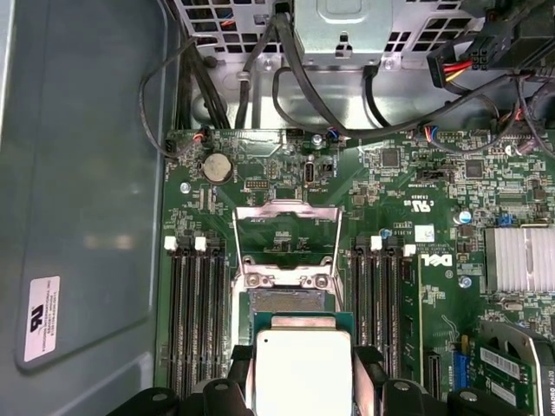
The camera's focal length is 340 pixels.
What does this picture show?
It shows the inside of a computer chassis with a green Dell circuit board, seen from above a gripper that is holding a processor-like part.
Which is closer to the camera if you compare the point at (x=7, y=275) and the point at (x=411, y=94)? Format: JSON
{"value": "point at (x=7, y=275)"}
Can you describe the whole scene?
A green circuit board with a Dell logo sits inside a grey metal case, with black memory slots on both sides of a metal socket frame and dark cables running across the top. At the bottom, black gripper fingers are on either side of a square part with a pale metallic top and green edges. A silver finned heatsink is on the right, and a round coin battery is near the upper left of the board.
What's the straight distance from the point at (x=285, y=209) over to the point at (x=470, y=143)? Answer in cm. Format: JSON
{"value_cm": 14}
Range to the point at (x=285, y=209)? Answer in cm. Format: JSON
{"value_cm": 24}
